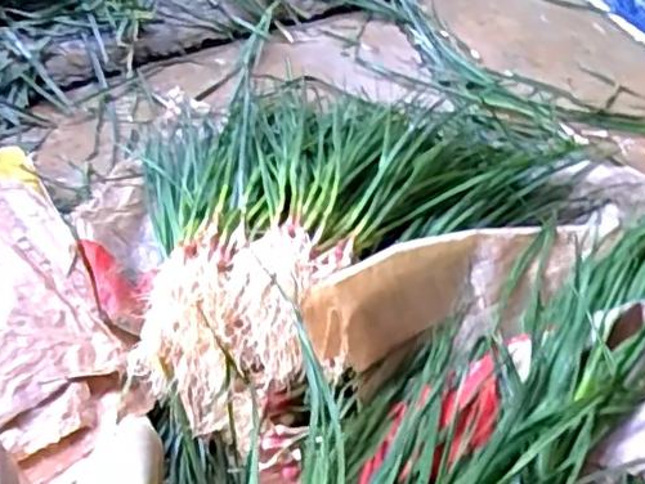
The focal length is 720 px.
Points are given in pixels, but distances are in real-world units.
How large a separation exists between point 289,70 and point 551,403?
36.10 inches

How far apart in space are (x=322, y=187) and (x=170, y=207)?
28.9 centimetres

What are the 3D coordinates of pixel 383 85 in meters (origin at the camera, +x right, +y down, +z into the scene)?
(0.116, -0.299, 1.377)

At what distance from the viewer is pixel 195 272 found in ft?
2.68

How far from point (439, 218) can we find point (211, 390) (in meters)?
0.34

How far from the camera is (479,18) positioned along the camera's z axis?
1.57 m

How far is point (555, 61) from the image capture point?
4.746 ft

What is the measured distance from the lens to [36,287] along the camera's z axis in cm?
94.9

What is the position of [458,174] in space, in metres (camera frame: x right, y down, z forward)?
(0.187, -0.092, 0.986)

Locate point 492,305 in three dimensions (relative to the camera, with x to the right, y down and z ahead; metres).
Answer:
(0.187, 0.070, 0.794)

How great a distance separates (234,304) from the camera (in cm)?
79.0

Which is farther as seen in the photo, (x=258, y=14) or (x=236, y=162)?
(x=258, y=14)

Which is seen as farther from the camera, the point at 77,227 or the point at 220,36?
the point at 220,36

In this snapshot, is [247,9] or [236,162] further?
[247,9]

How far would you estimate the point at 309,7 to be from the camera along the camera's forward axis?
156.1 centimetres

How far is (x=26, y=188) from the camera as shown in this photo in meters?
1.12

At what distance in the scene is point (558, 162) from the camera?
1.02 meters

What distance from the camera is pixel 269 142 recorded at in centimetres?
103.5

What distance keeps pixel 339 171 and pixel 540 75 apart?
2.224 ft

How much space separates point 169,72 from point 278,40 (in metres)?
0.24

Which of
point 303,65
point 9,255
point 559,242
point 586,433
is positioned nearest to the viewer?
point 586,433

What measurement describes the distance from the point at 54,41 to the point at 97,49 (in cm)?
8.2

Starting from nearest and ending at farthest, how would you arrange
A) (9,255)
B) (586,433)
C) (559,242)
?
(586,433), (559,242), (9,255)
